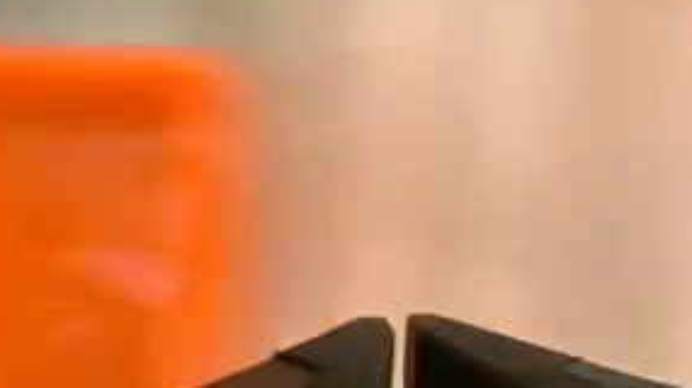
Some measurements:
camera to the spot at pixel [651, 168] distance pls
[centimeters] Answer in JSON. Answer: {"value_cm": 20.2}
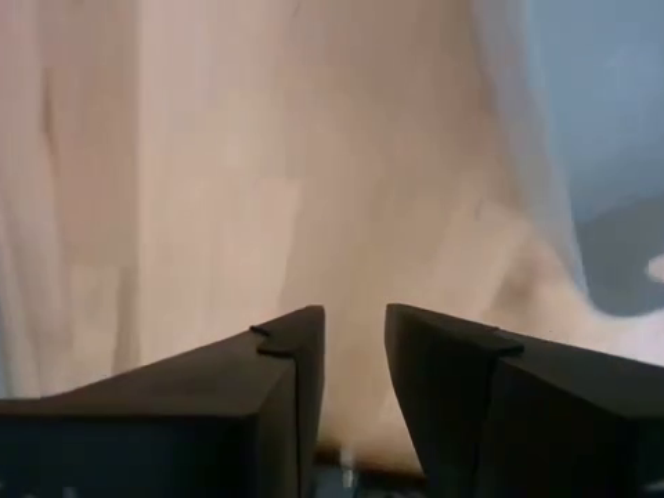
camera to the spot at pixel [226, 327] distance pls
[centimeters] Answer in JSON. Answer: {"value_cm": 29.3}
